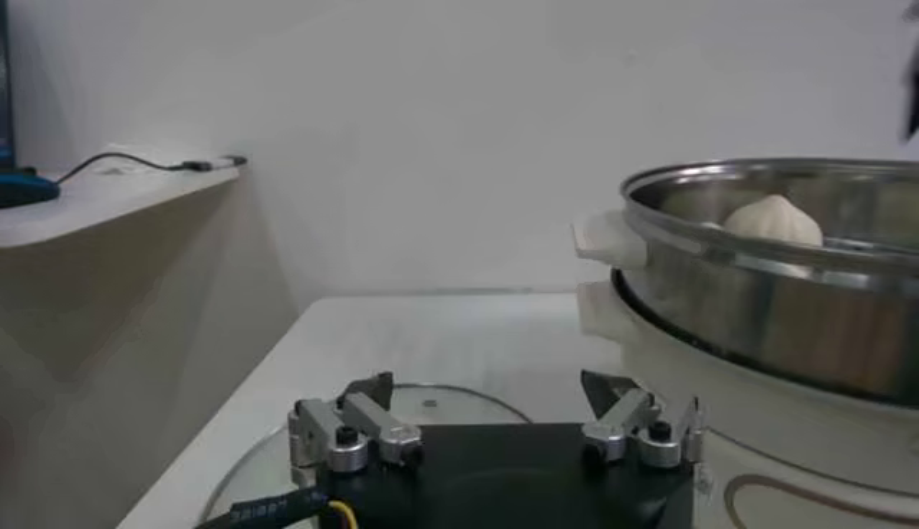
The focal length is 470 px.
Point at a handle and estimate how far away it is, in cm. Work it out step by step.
Location: (608, 243)
Edges: (573, 239), (642, 239)
Size in pixels = 642 - 573 = 69 px
True size ≈ 4.8 cm
Distance from the camera = focal length · true size / size in pixels = 470 · 4.8 / 69 = 32.7 cm
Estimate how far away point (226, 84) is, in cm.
66.3
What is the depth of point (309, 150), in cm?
68.4
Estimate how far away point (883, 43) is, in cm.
55.9
